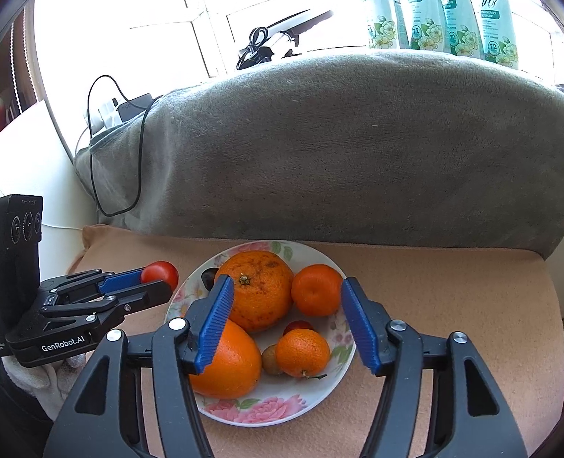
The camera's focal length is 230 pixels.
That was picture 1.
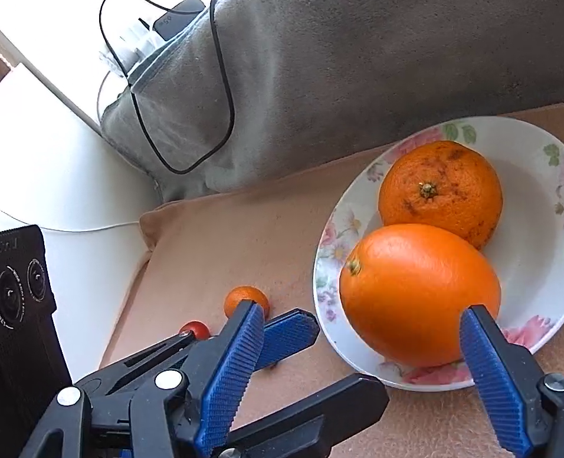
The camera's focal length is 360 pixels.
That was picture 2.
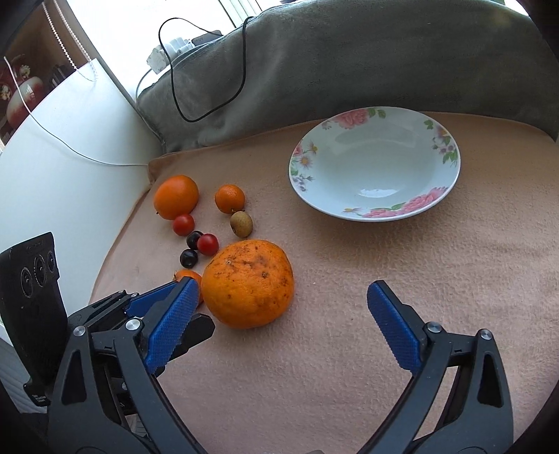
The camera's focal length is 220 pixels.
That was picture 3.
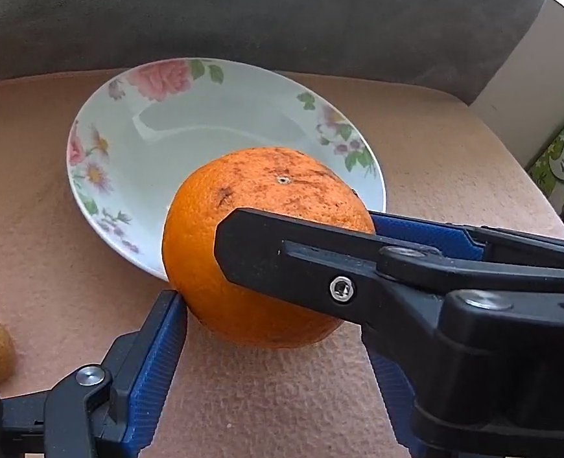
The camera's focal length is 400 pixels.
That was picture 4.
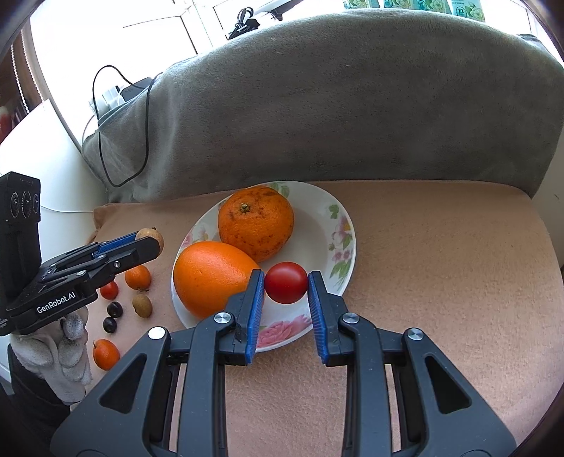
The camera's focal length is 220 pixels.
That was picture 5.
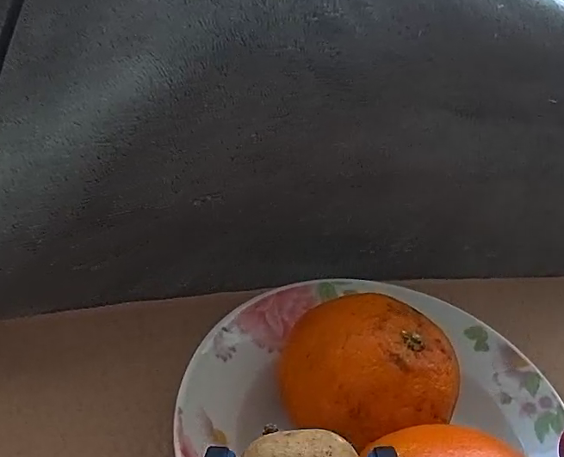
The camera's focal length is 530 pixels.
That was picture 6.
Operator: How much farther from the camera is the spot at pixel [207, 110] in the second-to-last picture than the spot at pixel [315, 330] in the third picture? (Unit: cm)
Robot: 4 cm
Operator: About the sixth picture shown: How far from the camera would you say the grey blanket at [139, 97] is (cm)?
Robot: 17 cm
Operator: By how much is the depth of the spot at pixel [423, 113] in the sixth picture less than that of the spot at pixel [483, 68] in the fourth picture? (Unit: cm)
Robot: 17 cm
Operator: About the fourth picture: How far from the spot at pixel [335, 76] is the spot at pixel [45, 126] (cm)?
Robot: 25 cm
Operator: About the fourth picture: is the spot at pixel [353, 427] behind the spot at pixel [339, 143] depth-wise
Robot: no
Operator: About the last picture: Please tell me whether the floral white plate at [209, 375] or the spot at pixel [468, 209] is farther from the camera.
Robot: the spot at pixel [468, 209]
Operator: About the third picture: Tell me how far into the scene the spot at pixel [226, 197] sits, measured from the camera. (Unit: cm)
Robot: 25 cm
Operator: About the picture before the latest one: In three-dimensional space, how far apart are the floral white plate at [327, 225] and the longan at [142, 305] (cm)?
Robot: 22 cm
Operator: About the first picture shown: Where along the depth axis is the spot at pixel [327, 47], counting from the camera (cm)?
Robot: 66 cm
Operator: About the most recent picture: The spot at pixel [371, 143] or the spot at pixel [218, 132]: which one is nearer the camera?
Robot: the spot at pixel [218, 132]
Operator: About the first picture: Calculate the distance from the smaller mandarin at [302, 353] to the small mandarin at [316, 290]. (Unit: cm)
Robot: 5 cm
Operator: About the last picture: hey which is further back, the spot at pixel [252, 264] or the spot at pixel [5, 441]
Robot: the spot at pixel [252, 264]
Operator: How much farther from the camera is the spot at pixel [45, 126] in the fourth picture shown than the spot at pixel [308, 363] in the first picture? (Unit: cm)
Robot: 8 cm
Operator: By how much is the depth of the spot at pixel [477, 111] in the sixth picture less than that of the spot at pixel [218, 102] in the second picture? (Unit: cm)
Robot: 9 cm
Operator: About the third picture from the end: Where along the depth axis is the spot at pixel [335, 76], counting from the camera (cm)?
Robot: 34 cm
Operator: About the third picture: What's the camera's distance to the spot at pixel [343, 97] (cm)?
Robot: 24 cm
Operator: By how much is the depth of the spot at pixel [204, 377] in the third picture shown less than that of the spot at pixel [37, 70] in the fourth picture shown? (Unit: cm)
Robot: 6 cm
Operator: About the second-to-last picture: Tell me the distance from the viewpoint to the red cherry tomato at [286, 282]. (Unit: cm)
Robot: 11 cm
